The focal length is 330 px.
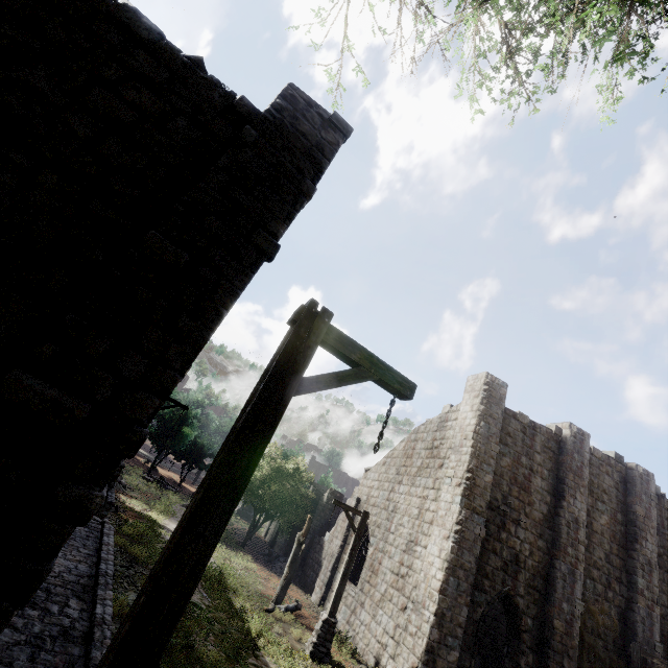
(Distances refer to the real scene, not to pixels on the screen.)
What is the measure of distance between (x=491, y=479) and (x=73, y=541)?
1417 centimetres

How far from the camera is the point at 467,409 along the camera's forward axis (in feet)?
50.7

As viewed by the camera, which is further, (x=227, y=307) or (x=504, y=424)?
(x=504, y=424)

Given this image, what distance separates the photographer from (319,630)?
11414mm

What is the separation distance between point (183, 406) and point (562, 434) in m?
19.0

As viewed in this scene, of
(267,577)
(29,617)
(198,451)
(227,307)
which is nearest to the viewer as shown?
(227,307)

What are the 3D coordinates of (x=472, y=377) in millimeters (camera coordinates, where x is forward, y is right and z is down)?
(16297, 6748, 2114)

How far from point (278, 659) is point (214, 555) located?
401 inches

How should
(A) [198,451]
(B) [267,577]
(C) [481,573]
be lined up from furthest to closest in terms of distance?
1. (A) [198,451]
2. (B) [267,577]
3. (C) [481,573]

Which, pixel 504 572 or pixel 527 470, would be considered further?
pixel 527 470

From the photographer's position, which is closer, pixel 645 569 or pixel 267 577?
pixel 645 569

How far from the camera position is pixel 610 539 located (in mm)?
15141

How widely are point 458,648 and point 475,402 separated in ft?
28.7

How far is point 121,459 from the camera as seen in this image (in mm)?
3490

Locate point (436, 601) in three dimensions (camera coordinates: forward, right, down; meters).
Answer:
(11.55, 3.55, 9.26)

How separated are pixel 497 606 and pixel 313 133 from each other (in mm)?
25872

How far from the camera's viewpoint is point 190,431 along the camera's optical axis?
134ft

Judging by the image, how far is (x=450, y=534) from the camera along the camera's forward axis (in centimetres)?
1259

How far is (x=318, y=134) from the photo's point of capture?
5.83 meters

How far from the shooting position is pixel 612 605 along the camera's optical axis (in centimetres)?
1409

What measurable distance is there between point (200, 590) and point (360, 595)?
25.7ft

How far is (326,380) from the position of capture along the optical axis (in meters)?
3.19

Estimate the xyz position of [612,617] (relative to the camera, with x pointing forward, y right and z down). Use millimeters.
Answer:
(13906, 11581, 11799)
